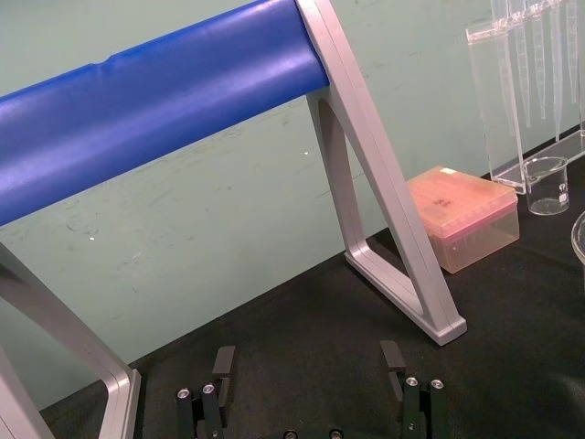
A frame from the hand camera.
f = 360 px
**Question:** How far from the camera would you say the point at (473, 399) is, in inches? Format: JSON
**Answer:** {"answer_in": 8.9}

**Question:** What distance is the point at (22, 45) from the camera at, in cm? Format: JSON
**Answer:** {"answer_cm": 50.5}

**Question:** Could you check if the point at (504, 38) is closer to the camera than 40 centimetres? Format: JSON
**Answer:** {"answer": true}

